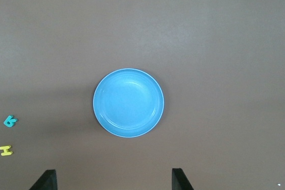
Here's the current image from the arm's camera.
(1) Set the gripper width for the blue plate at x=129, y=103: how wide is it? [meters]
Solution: 0.197 meters
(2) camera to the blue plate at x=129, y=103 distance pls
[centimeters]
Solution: 56.2 centimeters
